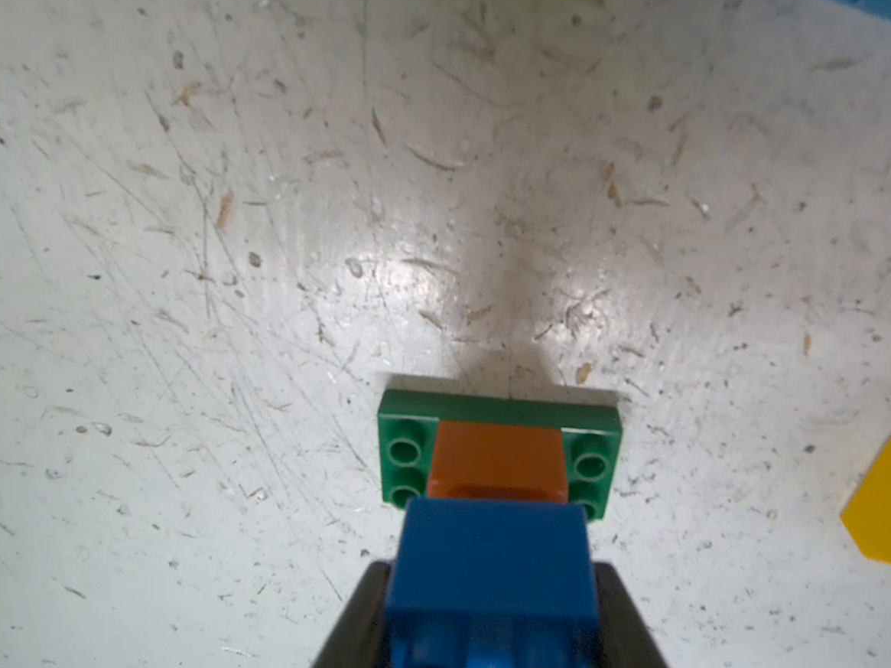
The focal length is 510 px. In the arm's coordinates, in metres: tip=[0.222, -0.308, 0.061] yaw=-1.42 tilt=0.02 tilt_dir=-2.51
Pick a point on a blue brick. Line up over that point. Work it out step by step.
Blue brick: at (493, 556)
Where the gripper would land: (490, 589)
Error right in the image: about 0.001 m
Error up in the image: about 0.017 m
Image right, in the arm's axes = (cos(yaw), sin(yaw)) = (cos(-1.42), sin(-1.42)) = (0.150, -0.989)
Image up, in the arm's axes = (-sin(yaw), cos(yaw)) = (0.989, 0.150)
Move = error right * image right + error up * image up = 0.001 * (0.150, -0.989) + 0.017 * (0.989, 0.150) = (0.017, 0.002) m
Goal = tip + move = (0.222, -0.308) + (0.017, 0.002) = (0.239, -0.306) m
Distance to move = sqrt(0.017^2 + 0.002^2) = 0.017 m
Lined up already (within 0.02 m)? 0.017 < 0.02, so yes
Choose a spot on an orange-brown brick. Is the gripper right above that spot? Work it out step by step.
Orange-brown brick: at (499, 470)
Where the gripper would land: (490, 589)
Error right in the image: about 0.002 m
Error up in the image: about 0.003 m
Image right, in the arm's axes = (cos(yaw), sin(yaw)) = (cos(-1.42), sin(-1.42)) = (0.150, -0.989)
Image up, in the arm's axes = (-sin(yaw), cos(yaw)) = (0.989, 0.150)
Move = error right * image right + error up * image up = 0.002 * (0.150, -0.989) + 0.003 * (0.989, 0.150) = (0.003, -0.002) m
Goal = tip + move = (0.222, -0.308) + (0.003, -0.002) = (0.225, -0.310) m
Distance to move = sqrt(0.003^2 + (-0.002)^2) = 0.004 m
Lined up (within 0.02 m)? 0.004 < 0.02, so yes
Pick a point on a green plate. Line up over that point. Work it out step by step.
Green plate: at (402, 454)
Where the gripper would land: (490, 589)
Error right in the image: about -0.024 m
Error up in the image: about -0.009 m (measured parallel to the ground, though from here the point appears above the landing spot)
Image right, in the arm's axes = (cos(yaw), sin(yaw)) = (cos(-1.42), sin(-1.42)) = (0.150, -0.989)
Image up, in the arm's axes = (-sin(yaw), cos(yaw)) = (0.989, 0.150)
Move = error right * image right + error up * image up = -0.024 * (0.150, -0.989) + (-0.009) * (0.989, 0.150) = (-0.013, 0.022) m
Goal = tip + move = (0.222, -0.308) + (-0.013, 0.022) = (0.209, -0.286) m
Distance to move = sqrt((-0.013)^2 + 0.022^2) = 0.026 m
Lined up already (within 0.02 m)? 0.026 >= 0.02, so no
